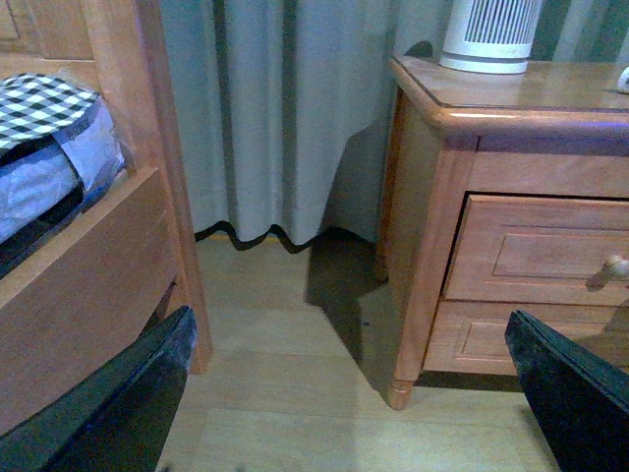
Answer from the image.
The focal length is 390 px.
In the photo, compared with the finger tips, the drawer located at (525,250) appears higher.
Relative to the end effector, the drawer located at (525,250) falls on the right.
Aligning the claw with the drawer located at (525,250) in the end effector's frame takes 23.5 cm to the right and 16.4 cm down.
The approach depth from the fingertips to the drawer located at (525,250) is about 30.7 cm.
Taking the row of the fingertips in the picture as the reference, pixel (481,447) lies below it.
